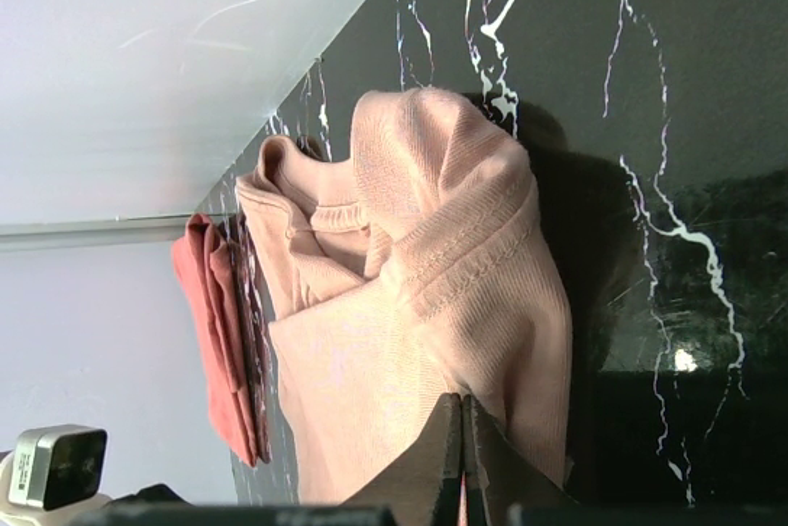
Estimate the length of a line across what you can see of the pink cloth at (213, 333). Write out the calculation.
Physical span ≈ 24.2 cm
Opposite edges: (194, 215), (233, 451)
Apparent span = sqrt((233 - 194)^2 + (451 - 215)^2) = 239 px
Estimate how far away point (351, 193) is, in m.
0.212
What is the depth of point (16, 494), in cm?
31.1
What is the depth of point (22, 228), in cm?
66.6
